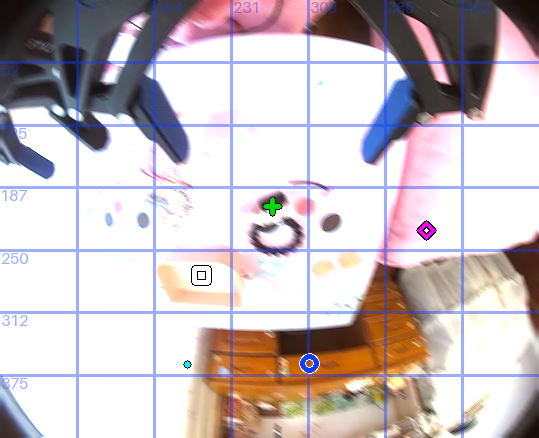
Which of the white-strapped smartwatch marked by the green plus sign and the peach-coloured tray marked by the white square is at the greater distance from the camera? the peach-coloured tray
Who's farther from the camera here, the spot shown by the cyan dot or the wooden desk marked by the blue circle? the wooden desk marked by the blue circle
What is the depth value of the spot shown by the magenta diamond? around 21.1 inches
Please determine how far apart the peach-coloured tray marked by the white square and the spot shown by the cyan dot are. around 20.6 inches
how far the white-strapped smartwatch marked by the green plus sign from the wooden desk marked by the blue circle around 34.8 inches
